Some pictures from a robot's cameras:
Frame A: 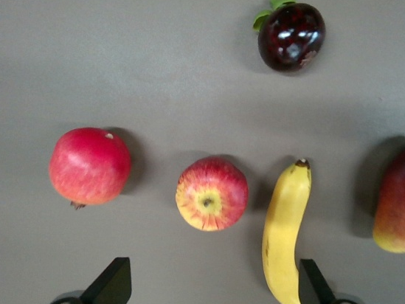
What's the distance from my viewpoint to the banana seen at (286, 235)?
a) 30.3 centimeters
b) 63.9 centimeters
a
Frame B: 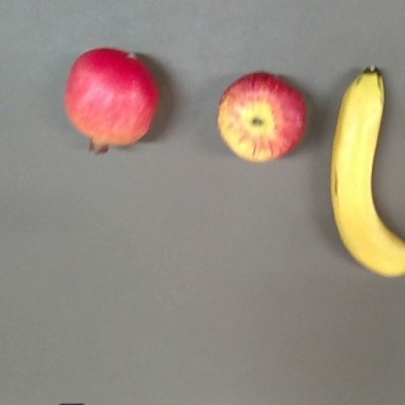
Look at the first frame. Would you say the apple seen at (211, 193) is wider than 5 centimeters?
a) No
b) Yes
b
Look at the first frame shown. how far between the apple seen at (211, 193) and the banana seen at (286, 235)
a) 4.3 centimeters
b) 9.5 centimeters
b
